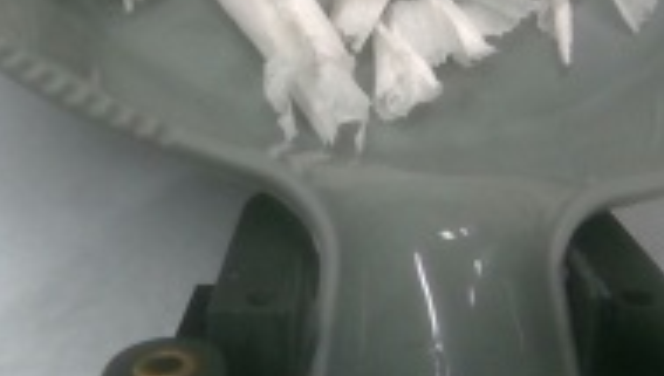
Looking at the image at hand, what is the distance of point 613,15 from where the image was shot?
0.13 meters

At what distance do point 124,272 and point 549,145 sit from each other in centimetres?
6.4

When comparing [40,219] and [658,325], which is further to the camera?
[40,219]

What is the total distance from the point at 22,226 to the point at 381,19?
0.06 meters

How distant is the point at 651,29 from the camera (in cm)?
12.4

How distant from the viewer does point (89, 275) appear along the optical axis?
0.11 meters

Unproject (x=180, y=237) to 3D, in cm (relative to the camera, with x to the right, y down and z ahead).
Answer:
(-1.9, 0.6, 9.7)

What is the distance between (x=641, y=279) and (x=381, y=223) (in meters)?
0.03

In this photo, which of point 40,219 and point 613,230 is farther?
point 40,219

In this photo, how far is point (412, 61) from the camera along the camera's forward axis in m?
0.11

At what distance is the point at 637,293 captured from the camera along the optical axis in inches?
3.04

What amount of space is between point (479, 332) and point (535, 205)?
0.02 m

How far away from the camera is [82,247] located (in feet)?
0.37

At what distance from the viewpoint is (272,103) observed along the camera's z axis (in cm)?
10.5

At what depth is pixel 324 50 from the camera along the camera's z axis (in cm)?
10.5

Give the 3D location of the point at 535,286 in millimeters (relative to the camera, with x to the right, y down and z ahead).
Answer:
(22, 11, 84)

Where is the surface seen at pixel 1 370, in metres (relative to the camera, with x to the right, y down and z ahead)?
(-0.046, 0.025, 0.106)

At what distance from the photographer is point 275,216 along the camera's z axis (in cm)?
9.1

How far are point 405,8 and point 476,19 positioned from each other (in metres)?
0.01
